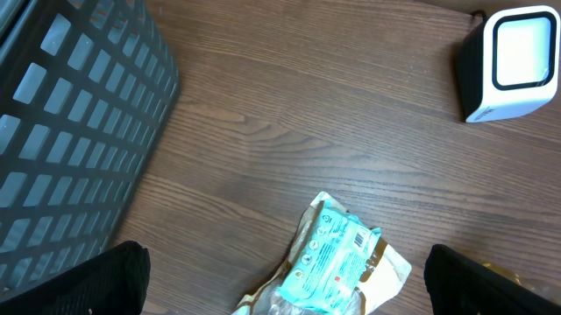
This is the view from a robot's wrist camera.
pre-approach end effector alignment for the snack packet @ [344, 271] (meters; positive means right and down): (0.073, 0.193)
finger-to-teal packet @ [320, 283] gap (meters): 0.263
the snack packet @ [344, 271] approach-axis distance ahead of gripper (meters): 0.169
